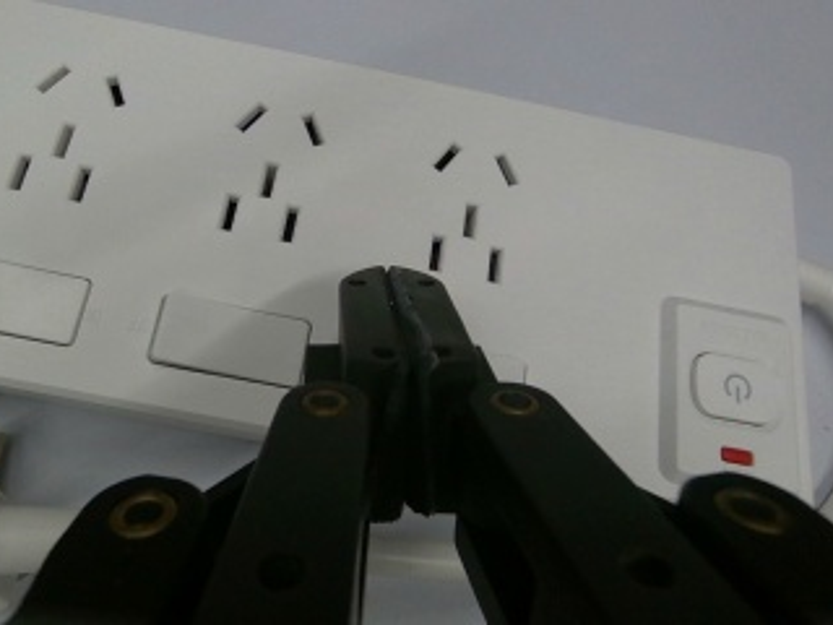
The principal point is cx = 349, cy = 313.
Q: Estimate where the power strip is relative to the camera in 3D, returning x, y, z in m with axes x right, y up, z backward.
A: -0.051, 0.026, -0.117
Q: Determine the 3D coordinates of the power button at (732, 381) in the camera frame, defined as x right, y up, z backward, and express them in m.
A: 0.079, -0.014, -0.115
